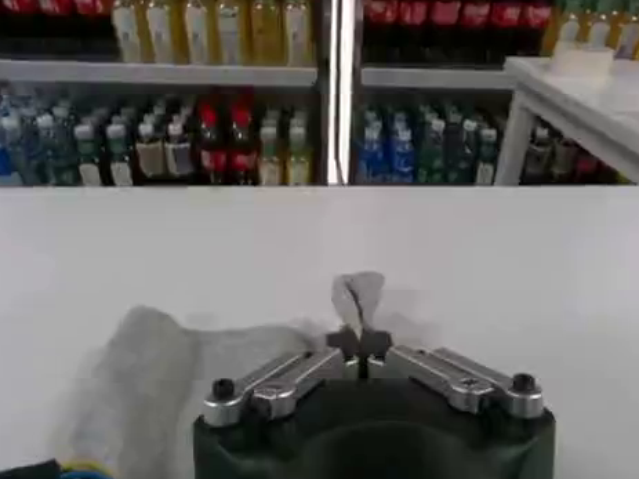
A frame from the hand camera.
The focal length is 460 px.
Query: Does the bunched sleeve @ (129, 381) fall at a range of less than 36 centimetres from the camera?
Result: yes
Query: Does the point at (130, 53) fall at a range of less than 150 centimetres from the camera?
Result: yes
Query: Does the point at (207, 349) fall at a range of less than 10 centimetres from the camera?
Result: no
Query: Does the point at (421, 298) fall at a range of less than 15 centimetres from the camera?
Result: no
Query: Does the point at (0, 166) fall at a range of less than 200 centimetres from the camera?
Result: yes
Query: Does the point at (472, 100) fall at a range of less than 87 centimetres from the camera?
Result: no
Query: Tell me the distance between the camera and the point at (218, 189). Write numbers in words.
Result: thirty-seven centimetres
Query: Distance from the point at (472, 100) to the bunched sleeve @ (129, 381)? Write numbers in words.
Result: one hundred twenty-six centimetres
